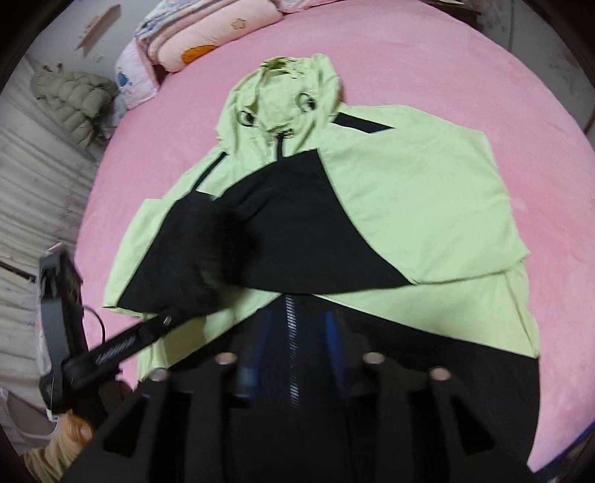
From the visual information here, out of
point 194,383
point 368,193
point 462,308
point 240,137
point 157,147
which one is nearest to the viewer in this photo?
point 194,383

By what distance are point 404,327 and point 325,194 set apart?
18.1 cm

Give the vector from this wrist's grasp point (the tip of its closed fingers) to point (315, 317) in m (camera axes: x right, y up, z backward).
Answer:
(0.018, -0.029, -0.100)

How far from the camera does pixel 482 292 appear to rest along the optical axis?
18.2 centimetres

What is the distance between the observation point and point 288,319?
0.236 meters

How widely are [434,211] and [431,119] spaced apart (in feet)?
0.571

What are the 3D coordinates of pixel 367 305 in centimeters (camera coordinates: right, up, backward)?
(7.3, -5.3, -22.7)

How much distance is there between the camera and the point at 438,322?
194 mm

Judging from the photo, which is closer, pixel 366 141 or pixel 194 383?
pixel 194 383

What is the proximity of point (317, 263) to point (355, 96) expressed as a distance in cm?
31.2

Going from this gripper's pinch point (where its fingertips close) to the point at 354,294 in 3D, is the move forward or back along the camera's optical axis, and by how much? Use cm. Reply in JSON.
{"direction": "forward", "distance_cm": 10.6}

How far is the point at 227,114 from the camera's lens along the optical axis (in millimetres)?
354

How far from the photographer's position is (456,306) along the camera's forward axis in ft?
0.627

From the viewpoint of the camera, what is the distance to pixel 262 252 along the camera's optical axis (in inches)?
10.91

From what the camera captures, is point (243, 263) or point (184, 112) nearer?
point (243, 263)

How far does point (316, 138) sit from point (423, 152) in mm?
157

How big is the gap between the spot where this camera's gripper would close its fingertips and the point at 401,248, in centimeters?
15.9

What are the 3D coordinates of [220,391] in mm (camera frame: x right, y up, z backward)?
(-25, -44, -60)

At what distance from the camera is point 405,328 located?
194 millimetres

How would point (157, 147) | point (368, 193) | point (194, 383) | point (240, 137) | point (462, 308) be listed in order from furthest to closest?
point (157, 147)
point (240, 137)
point (368, 193)
point (462, 308)
point (194, 383)

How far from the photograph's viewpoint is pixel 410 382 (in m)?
0.065

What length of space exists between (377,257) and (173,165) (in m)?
0.483

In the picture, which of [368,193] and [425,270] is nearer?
[425,270]

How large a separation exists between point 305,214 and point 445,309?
199mm

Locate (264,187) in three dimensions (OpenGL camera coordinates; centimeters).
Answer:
(-4.5, 9.3, -29.9)

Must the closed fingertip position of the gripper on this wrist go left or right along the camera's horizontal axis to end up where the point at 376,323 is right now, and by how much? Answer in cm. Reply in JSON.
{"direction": "right", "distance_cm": 7.6}

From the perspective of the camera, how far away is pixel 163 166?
1.543ft
